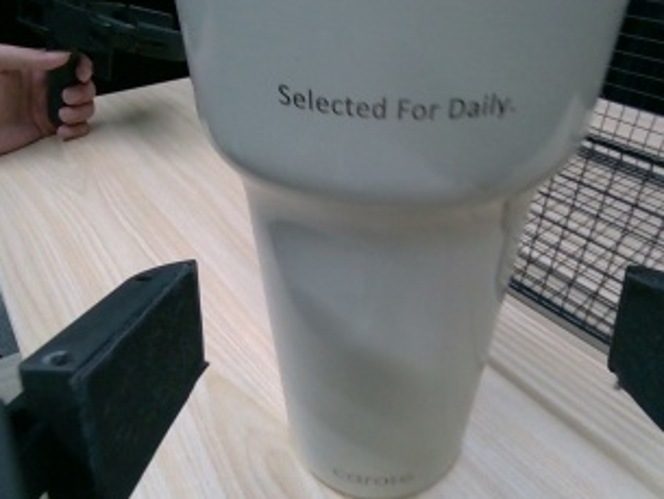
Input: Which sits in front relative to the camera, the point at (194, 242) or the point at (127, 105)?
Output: the point at (194, 242)
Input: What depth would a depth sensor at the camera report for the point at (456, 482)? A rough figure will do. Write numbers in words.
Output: one hundred eighty-seven millimetres
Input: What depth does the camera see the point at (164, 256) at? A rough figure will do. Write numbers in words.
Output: three hundred eleven millimetres
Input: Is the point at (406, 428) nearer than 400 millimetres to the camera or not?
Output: yes
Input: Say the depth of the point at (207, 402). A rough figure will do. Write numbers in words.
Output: two hundred twenty-two millimetres
